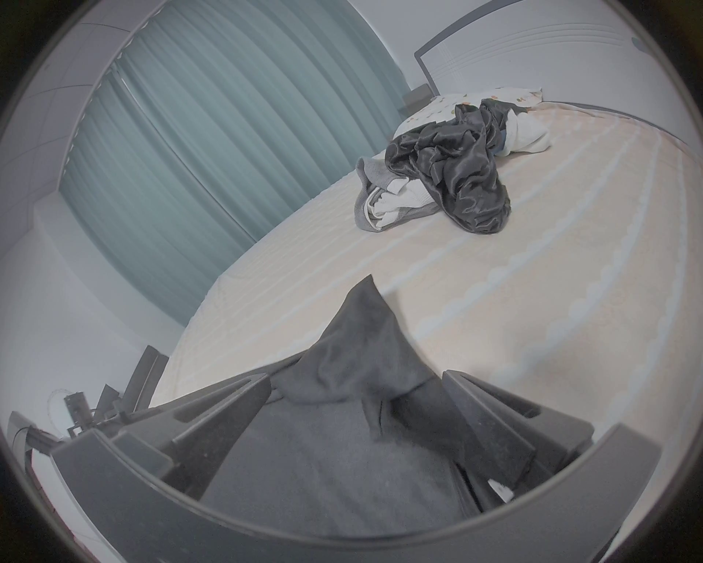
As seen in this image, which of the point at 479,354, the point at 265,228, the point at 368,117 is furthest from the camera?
the point at 265,228

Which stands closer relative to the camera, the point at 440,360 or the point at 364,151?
the point at 440,360

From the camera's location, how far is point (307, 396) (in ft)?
0.591

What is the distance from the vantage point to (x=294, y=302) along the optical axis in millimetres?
345

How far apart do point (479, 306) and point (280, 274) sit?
0.454 meters

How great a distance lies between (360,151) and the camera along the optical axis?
1.249 metres

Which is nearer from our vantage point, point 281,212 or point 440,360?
point 440,360

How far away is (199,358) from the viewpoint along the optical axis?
45.2cm

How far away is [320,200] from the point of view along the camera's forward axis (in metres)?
0.893

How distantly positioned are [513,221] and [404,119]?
157.4 cm

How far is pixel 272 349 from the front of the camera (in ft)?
0.932

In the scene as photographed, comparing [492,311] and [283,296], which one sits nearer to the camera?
[492,311]

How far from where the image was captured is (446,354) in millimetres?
145

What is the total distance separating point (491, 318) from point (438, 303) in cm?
5.5

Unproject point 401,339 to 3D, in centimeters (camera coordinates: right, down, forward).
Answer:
(4.7, 5.4, 16.9)

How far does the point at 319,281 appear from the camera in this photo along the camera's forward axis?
13.48 inches

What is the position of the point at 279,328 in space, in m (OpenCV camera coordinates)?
(-0.126, 0.082, 0.314)

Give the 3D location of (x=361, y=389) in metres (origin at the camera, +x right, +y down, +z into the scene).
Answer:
(0.009, 0.097, 0.158)

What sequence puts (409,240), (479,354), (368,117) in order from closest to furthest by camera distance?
(479,354)
(409,240)
(368,117)

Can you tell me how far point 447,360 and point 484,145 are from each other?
296mm

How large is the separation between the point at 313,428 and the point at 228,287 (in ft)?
2.810

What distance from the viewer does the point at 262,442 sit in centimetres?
16.8

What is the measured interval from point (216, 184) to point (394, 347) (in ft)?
5.505
